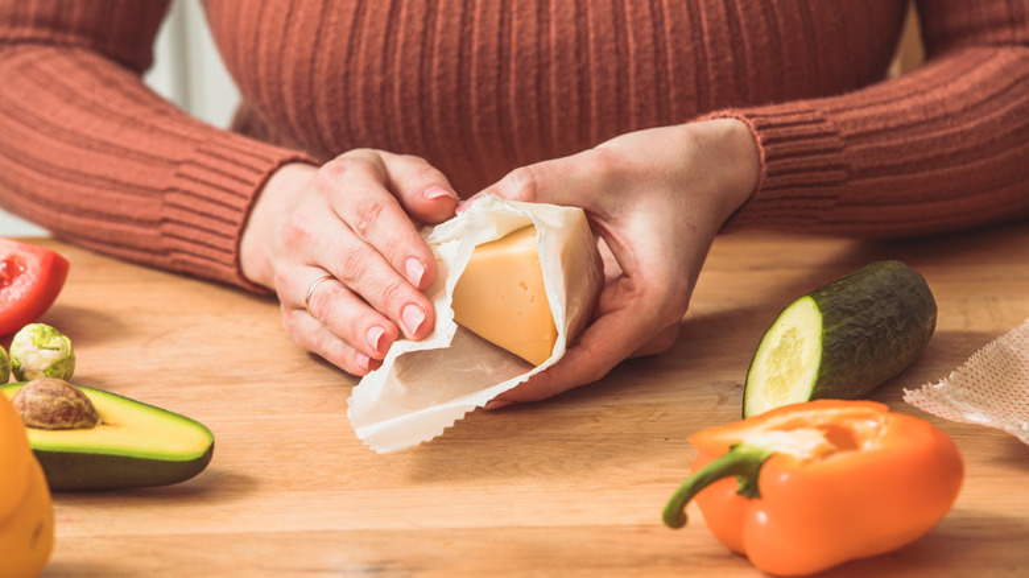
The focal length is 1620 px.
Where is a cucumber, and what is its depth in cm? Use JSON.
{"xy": [842, 338], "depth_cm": 76.8}
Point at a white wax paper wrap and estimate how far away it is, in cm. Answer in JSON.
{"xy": [454, 349], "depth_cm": 81.3}
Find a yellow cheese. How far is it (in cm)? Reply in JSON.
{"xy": [507, 297], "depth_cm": 79.4}
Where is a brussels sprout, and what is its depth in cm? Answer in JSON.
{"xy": [41, 354], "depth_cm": 81.8}
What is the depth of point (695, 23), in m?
1.030
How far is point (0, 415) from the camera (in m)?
0.602
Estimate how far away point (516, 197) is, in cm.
79.8
